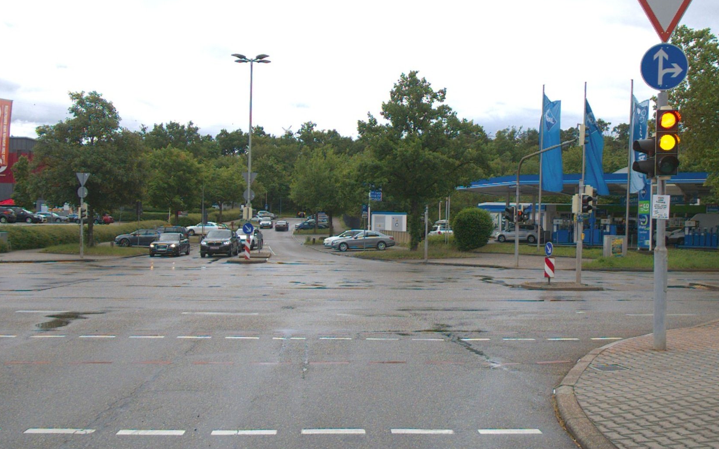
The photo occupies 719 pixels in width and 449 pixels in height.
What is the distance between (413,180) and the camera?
4343 cm

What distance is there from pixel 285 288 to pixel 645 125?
31.1m

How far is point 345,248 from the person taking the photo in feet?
182

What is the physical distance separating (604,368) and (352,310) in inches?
270

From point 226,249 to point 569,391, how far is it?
3673cm

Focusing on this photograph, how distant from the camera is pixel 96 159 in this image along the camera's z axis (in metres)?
42.2

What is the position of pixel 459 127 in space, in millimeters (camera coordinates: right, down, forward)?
(6237, -5740, 43552)

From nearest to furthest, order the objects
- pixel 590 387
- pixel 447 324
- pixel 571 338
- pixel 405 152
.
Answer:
pixel 590 387
pixel 571 338
pixel 447 324
pixel 405 152

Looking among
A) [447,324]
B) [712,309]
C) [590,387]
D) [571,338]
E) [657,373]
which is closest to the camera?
[590,387]

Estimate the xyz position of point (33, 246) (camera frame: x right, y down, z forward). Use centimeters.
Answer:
(-2142, 139, 4633)

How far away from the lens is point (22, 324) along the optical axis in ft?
38.4

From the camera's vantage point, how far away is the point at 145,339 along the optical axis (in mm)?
10130

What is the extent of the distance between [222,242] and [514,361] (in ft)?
114

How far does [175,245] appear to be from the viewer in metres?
44.6

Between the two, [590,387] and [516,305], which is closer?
[590,387]

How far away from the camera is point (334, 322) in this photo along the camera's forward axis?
12.3 m

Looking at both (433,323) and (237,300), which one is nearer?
(433,323)

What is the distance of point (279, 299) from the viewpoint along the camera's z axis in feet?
53.6

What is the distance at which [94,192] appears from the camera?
4403 cm

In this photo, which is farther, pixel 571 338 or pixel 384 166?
pixel 384 166

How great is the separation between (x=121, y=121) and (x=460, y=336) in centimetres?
4029

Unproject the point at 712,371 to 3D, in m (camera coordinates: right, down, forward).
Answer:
(3.77, 1.50, 7.42)

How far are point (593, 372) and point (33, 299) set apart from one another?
499 inches
